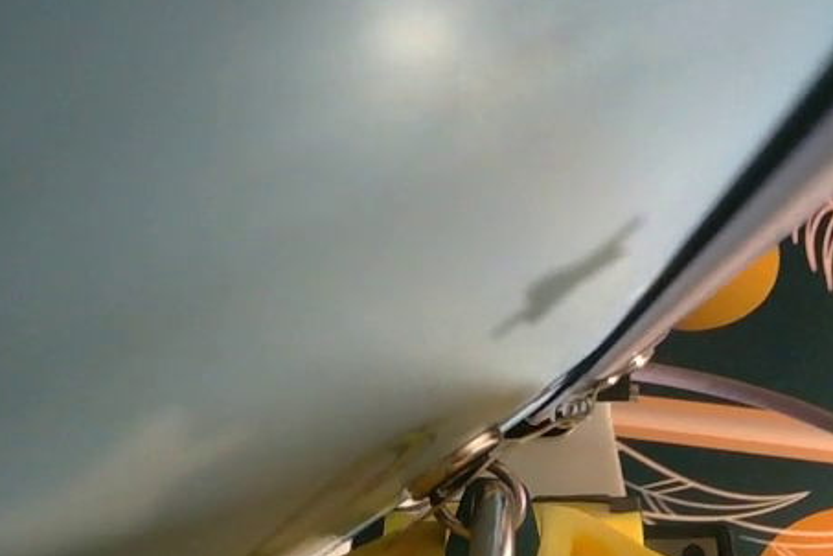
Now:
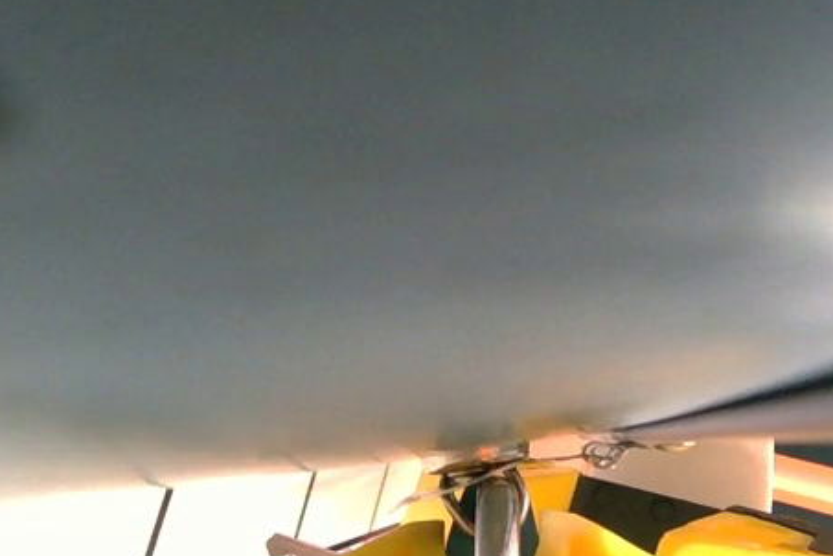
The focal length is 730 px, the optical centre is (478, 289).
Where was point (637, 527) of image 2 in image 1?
hidden
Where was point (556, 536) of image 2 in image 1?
moved
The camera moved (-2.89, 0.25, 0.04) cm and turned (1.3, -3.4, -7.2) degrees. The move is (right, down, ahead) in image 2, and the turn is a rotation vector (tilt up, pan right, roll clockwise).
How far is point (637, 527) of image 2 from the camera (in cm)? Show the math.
Same point in image 1: hidden, so can't triangulate
Depth ≈ 18.8 cm
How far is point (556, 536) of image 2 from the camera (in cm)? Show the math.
Same point in image 1: it moved, so can't triangulate
Depth ≈ 8.4 cm
